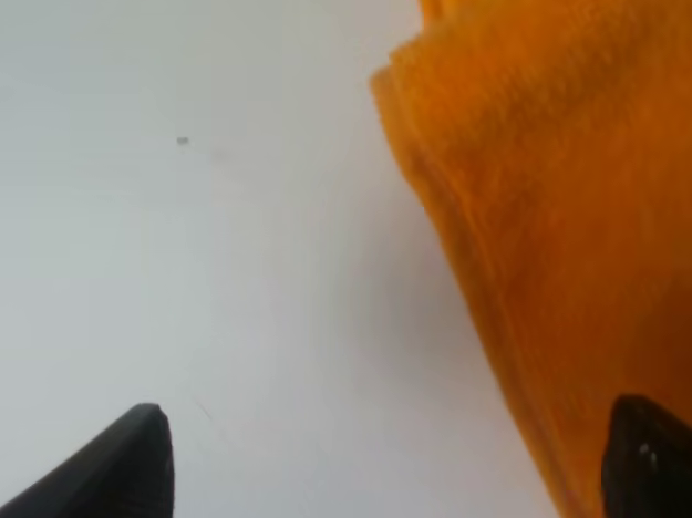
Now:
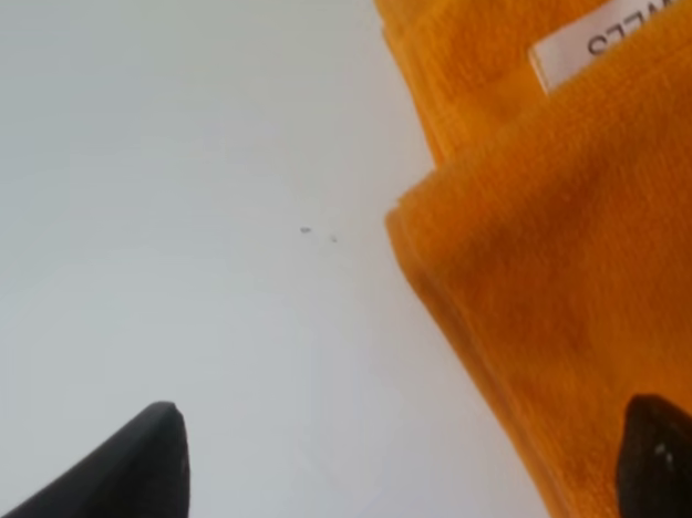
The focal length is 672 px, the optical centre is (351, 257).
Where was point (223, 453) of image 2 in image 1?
[114, 390]
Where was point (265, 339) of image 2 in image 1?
[166, 263]
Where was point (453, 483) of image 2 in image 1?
[374, 431]
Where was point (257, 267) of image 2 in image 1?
[158, 177]
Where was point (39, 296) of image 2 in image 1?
out of view
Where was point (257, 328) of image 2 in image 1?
[157, 249]
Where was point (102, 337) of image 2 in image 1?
out of view
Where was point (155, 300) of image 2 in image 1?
[34, 210]
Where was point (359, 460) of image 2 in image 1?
[270, 404]
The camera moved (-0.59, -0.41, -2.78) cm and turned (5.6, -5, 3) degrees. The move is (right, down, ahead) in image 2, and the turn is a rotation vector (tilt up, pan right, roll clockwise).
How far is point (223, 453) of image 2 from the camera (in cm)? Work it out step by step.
Match in image 1: (114, 390)
Lens distortion: small
Without the rotation = (114, 390) rotated by (-5.6, 5, -3) degrees = (182, 466)
Shift in x = 182 - 223 = -41 px
Pixels from centre = 182 - 351 = -169 px
Depth = (focal length · move right - pixels from centre · move ahead) / shift = (672 · (-0.59) - (-169) · (-2.78)) / (-41) = (-396.48 - 469.82) / (-41) = -866.3 / (-41) = 21.1 cm
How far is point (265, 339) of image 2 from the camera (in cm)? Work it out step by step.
Match in image 1: (166, 263)
Lens distortion: small
Without the rotation = (166, 263) rotated by (-5.6, 5, -3) degrees = (229, 336)
Shift in x = 229 - 265 = -36 px
Pixels from centre = 229 - 351 = -122 px
Depth = (focal length · move right - pixels from centre · move ahead) / shift = (672 · (-0.59) - (-122) · (-2.78)) / (-36) = (-396.48 - 339.16) / (-36) = -735.64 / (-36) = 20.4 cm
